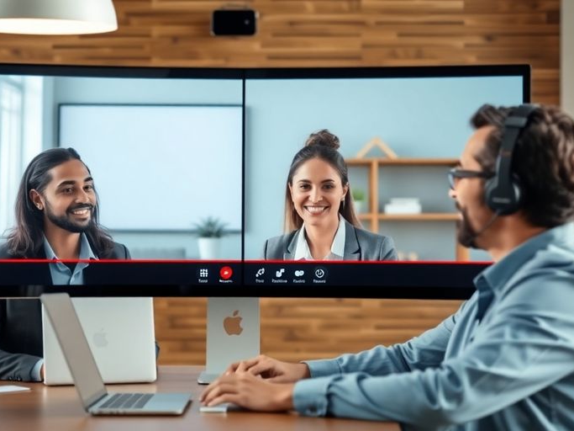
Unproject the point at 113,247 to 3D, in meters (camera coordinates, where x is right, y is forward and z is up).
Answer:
(-0.38, 2.21, -0.07)

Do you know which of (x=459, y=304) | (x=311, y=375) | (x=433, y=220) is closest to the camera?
(x=311, y=375)

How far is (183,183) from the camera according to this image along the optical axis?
2243mm

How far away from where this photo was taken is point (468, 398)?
5.15 feet

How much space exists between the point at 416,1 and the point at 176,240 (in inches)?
135

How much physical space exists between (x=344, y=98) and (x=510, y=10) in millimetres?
3292

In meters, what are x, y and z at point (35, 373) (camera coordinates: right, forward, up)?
(-0.56, 2.21, -0.35)

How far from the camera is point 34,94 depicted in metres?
2.23

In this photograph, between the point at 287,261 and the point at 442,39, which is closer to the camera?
the point at 287,261

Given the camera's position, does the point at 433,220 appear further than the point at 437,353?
Yes

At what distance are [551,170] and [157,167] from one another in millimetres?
904

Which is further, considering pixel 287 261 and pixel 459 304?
pixel 459 304

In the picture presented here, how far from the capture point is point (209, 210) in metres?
2.25

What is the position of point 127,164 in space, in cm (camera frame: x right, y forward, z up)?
(-35, 221, 11)

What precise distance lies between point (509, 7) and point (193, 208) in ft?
11.5

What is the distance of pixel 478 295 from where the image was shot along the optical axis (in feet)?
5.88

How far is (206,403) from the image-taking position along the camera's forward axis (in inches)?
71.7

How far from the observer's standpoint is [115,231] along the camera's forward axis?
7.23 ft

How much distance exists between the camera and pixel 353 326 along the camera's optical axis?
17.4 ft

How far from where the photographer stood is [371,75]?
227 cm

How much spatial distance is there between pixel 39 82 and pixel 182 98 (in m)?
0.32

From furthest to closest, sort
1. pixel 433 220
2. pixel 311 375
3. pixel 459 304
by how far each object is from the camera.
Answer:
1. pixel 459 304
2. pixel 433 220
3. pixel 311 375

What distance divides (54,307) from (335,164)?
28.1 inches
